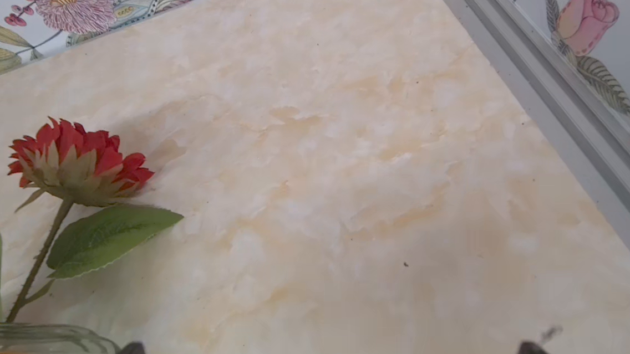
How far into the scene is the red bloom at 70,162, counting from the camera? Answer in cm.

26.3 centimeters.

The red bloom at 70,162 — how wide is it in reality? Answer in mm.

52 millimeters.

